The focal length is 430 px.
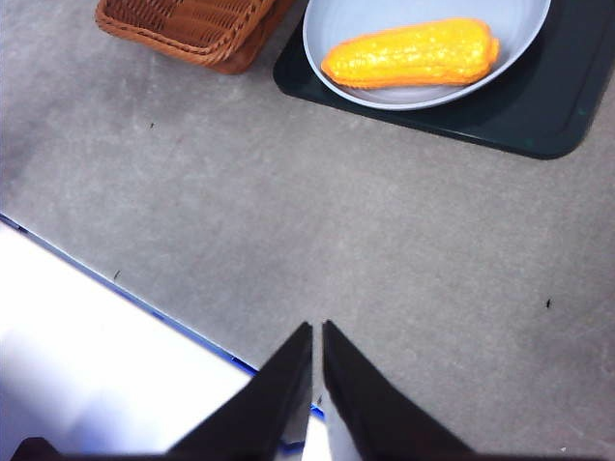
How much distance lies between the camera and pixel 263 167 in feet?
1.267

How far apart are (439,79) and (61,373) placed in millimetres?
393

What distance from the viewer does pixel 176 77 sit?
0.462 m

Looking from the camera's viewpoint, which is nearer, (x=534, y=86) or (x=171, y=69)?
(x=534, y=86)

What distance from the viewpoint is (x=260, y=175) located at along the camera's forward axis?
15.14 inches

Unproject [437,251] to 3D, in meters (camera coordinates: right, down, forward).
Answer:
(0.093, 0.015, 0.311)

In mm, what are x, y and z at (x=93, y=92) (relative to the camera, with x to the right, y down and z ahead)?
(-241, -156, 498)

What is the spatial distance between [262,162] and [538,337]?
25.3 cm

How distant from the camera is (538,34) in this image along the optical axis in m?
0.339

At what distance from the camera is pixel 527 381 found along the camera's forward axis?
10.48 inches

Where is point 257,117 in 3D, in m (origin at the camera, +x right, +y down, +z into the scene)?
(-0.046, -0.106, 0.408)

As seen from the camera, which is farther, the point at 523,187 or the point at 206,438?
the point at 523,187

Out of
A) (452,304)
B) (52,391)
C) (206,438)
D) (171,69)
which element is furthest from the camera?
(171,69)

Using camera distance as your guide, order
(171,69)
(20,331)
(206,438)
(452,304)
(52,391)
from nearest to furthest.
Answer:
(206,438)
(452,304)
(52,391)
(20,331)
(171,69)

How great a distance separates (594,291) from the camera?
27.1 centimetres

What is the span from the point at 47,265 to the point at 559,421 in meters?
0.443

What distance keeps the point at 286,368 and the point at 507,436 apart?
0.230 meters

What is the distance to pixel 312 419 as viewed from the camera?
29.9cm

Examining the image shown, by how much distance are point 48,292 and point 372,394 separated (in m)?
0.423

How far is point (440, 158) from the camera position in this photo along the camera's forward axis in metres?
0.335

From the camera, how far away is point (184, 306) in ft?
1.195

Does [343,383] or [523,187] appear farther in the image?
[523,187]

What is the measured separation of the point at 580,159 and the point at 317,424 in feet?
0.842
